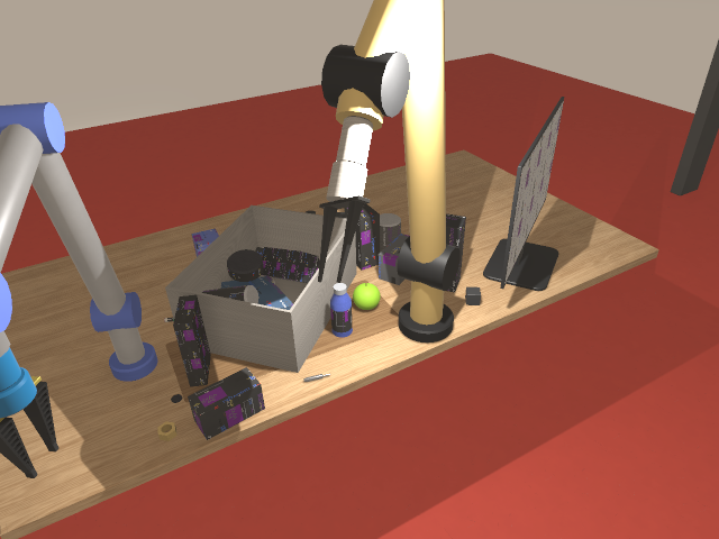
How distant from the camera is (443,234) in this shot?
116.5cm

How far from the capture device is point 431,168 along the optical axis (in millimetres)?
1043

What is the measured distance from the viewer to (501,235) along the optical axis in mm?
1695

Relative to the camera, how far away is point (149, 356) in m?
1.238

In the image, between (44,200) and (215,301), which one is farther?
(215,301)

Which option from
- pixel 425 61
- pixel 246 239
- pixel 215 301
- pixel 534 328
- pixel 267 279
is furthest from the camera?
pixel 534 328

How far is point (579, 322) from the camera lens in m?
2.617

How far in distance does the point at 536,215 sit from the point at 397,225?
39.3 centimetres

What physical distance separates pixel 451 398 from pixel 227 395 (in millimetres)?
1352

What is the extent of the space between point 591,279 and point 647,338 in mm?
1252

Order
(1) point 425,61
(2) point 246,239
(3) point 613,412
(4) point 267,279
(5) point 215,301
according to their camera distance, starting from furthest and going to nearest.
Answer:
(3) point 613,412 → (2) point 246,239 → (4) point 267,279 → (5) point 215,301 → (1) point 425,61

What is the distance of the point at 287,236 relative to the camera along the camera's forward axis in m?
1.543

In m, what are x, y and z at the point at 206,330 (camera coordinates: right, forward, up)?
(-0.344, 1.255, -0.137)

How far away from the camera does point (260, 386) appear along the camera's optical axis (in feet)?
3.644

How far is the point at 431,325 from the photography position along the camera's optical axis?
4.271 ft

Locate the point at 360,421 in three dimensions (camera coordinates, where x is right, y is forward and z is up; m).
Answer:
(0.002, 2.165, -0.589)

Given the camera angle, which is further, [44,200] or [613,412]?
[613,412]

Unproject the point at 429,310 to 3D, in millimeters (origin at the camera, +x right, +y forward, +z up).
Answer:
(161, 1280, -94)

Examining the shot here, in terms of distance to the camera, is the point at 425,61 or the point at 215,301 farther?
the point at 215,301

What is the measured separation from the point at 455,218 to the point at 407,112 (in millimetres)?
470

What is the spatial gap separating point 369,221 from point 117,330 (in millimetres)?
669

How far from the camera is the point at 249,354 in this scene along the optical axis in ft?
4.103

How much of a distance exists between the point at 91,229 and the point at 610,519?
5.767ft
